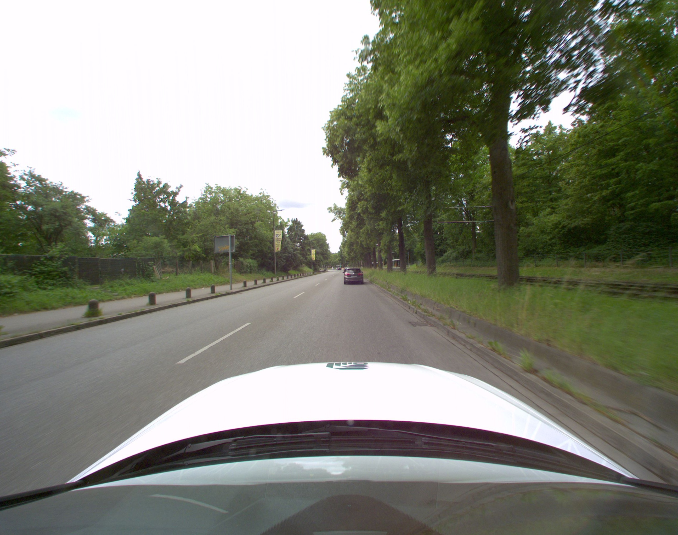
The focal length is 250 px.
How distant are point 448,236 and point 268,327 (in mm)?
45438

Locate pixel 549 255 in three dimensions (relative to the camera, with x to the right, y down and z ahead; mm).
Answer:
(19362, -937, 23846)

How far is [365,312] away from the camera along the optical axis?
8579mm

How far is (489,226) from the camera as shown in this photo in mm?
31757

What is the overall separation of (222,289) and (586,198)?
29.9 metres

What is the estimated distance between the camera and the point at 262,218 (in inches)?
1641

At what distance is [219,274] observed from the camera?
26139 mm

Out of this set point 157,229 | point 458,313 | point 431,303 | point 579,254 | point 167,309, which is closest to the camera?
point 458,313

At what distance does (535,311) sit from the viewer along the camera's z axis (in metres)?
4.42

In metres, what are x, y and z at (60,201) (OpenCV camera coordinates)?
(-18.12, -4.06, 16.19)

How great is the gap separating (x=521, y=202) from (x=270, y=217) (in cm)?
3859

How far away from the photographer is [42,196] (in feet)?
52.9

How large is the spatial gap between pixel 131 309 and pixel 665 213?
32.0m

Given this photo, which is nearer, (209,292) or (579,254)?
(209,292)

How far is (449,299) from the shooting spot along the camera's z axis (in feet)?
23.4

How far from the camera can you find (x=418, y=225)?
1834 centimetres

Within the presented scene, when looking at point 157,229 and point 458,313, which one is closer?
point 458,313

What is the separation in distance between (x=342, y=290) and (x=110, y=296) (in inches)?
486

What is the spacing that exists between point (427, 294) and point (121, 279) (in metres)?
17.2

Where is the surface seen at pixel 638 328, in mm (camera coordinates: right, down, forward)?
(3360, 703, 2892)

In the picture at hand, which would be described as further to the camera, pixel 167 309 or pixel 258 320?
pixel 167 309

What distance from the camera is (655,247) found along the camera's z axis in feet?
50.3

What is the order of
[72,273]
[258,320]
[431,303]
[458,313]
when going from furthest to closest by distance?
[72,273]
[431,303]
[258,320]
[458,313]
